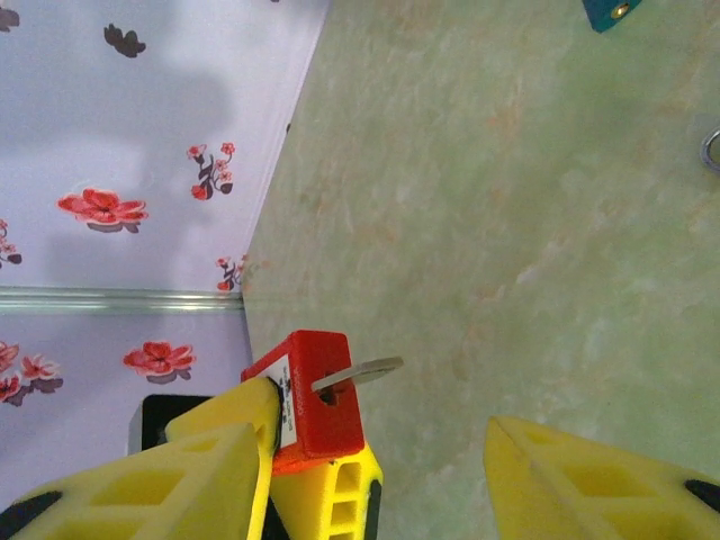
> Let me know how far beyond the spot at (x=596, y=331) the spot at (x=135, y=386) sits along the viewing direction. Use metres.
Roughly 0.516 m
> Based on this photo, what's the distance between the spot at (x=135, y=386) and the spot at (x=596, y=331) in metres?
Roughly 0.737 m
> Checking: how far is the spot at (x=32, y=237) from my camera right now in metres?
Roughly 0.666 m
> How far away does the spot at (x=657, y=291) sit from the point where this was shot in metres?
Roughly 0.194 m
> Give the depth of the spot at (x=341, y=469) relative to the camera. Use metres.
Roughly 0.153 m
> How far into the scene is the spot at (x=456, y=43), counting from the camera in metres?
Roughly 0.322 m
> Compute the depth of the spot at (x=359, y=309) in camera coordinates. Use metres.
Roughly 0.432 m
